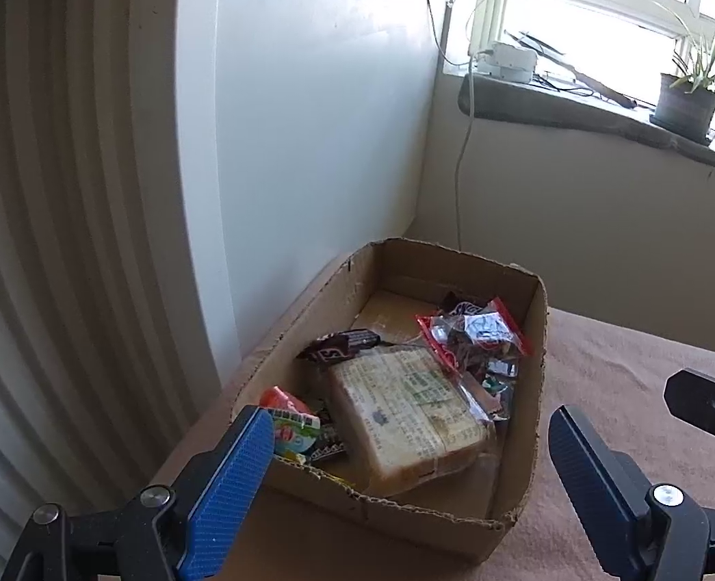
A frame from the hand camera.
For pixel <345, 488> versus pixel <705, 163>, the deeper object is pixel <705, 163>.
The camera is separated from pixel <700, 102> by 538 mm.
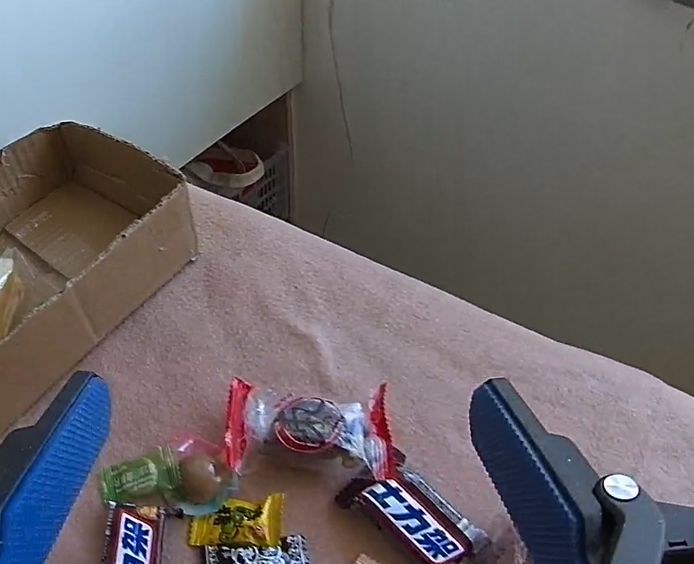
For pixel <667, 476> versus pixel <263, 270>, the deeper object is pixel <263, 270>.
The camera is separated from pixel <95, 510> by 215 mm.
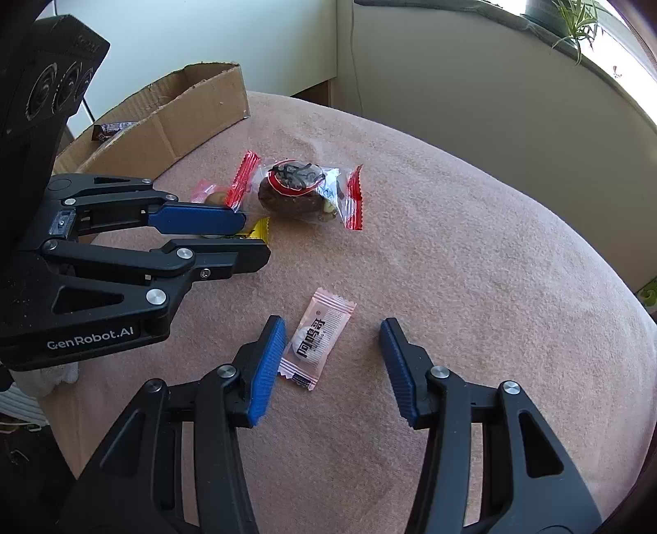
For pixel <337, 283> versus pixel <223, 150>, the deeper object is pixel <223, 150>.
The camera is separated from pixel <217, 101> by 192 mm.
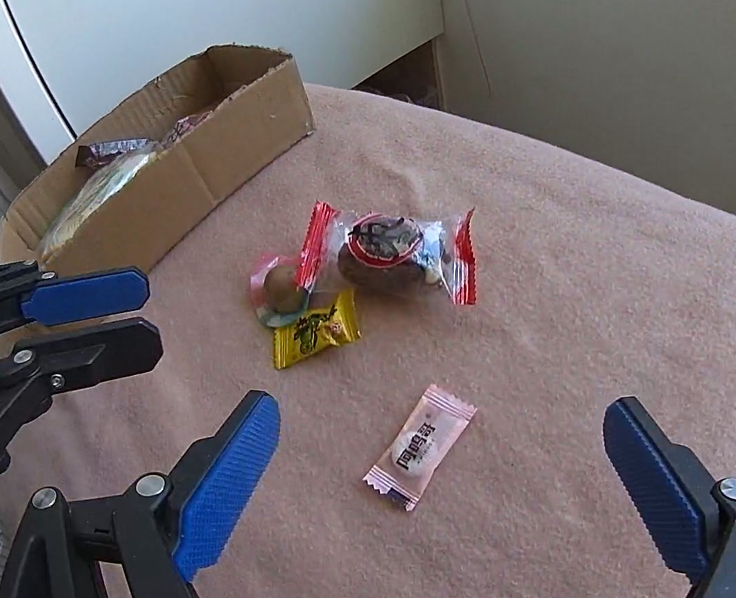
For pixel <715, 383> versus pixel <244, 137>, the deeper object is pixel <244, 137>.
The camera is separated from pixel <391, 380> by 178 mm.
